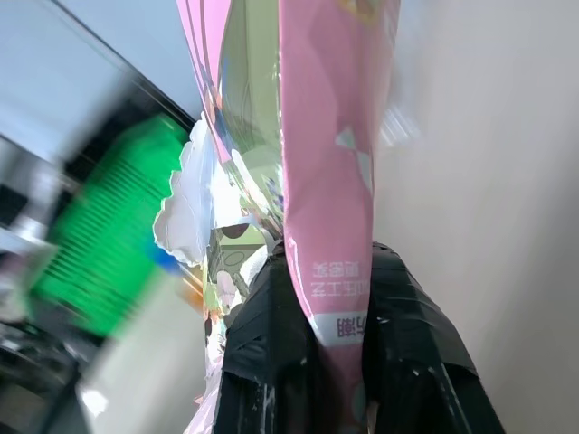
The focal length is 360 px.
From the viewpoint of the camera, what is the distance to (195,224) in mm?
153

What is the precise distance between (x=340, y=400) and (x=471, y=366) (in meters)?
0.021

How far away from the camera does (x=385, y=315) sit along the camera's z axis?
0.190ft

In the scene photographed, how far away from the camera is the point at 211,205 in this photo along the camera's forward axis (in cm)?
14.6

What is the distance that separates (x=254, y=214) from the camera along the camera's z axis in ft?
0.350

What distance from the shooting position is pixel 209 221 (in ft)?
0.482

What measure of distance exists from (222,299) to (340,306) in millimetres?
67

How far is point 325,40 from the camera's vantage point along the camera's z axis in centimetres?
6.6

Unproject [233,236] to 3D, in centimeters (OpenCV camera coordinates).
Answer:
(-1.7, 0.6, 11.7)

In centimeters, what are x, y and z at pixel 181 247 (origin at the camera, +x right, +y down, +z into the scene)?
(-4.6, 1.3, 15.6)

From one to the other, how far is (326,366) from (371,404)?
0.011m

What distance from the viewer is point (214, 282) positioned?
0.121 meters

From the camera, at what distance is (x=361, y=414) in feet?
0.194

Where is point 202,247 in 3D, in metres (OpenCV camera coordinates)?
(-0.036, 0.013, 0.152)

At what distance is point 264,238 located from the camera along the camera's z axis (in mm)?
106

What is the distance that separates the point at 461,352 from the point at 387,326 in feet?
0.038
